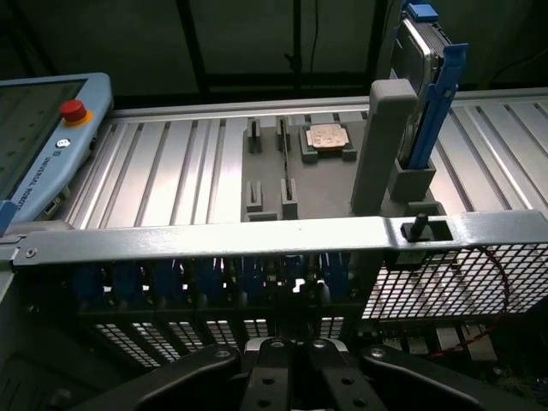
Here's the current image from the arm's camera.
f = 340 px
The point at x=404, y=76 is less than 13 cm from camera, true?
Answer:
no
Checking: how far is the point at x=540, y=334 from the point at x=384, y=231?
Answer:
~18.6 cm
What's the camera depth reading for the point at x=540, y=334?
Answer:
~23.3 cm
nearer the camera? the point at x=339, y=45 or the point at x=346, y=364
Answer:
the point at x=346, y=364
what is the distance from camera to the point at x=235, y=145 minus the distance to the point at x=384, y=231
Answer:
~31.2 cm
